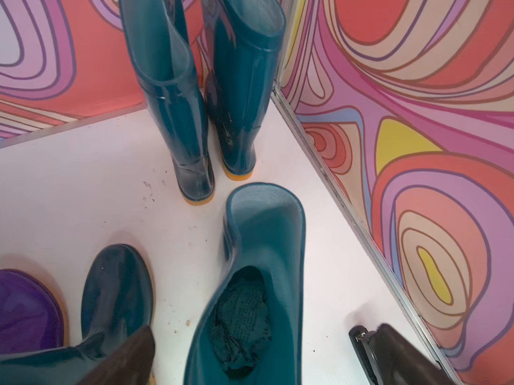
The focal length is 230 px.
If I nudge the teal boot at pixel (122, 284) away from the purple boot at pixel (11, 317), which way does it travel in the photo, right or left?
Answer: Right
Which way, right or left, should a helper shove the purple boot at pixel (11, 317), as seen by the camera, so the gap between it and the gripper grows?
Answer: Left
